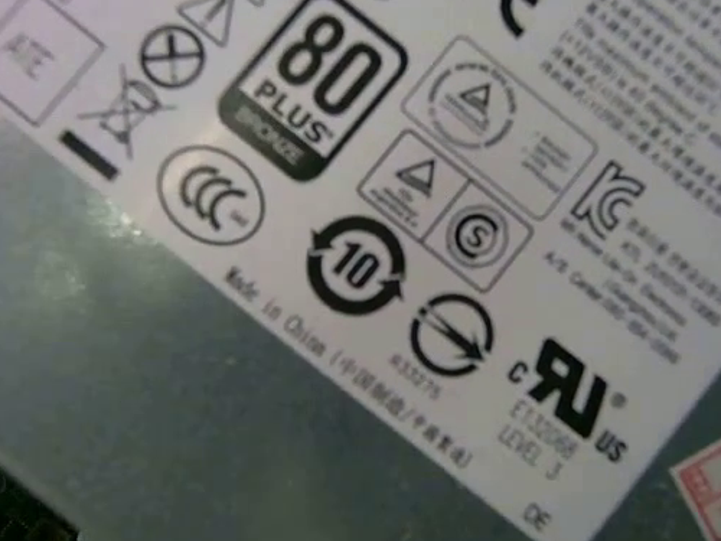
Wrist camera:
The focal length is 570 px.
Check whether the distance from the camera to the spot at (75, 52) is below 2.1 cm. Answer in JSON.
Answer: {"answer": false}
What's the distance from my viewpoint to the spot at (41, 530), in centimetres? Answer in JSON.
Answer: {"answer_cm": 17.5}
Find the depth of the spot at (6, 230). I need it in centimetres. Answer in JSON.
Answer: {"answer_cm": 4.1}
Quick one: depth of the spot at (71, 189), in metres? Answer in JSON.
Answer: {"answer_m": 0.041}
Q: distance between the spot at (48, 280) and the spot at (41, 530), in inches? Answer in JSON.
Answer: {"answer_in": 6.8}
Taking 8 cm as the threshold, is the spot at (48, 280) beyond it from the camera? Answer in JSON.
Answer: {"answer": false}
